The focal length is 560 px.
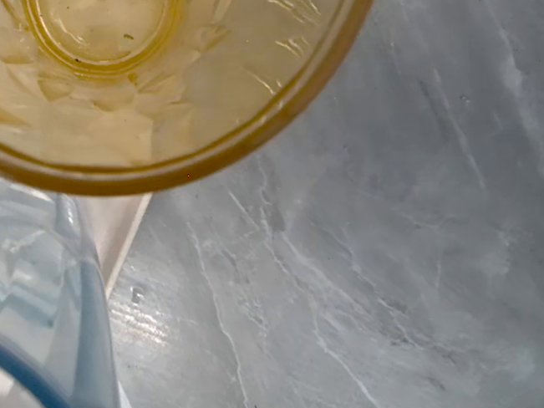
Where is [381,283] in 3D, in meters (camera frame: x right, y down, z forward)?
(0.042, 0.029, 0.265)

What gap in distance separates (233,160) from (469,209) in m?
0.203

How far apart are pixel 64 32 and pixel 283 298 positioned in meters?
0.137

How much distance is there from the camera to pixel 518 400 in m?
0.297

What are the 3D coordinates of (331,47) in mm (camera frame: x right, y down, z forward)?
(8, -22, 85)

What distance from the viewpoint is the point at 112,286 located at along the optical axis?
0.222 m

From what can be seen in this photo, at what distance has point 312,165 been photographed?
9.60 inches

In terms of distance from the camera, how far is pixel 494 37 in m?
0.256

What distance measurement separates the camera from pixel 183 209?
23.1 cm

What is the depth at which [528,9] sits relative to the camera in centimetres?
25.7

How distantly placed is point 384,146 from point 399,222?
0.103ft

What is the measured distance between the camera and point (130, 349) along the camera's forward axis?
237mm

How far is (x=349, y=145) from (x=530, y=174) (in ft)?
0.264

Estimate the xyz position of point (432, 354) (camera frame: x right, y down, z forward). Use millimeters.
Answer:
(63, 58, 280)

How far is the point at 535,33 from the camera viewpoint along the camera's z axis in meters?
0.261

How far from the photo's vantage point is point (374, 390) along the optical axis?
27.5cm

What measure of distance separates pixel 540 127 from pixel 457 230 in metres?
0.053
